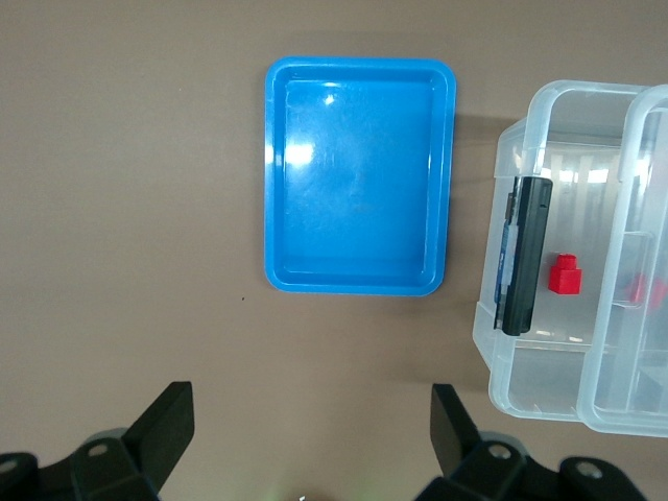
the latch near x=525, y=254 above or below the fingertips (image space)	above
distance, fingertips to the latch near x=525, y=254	14in
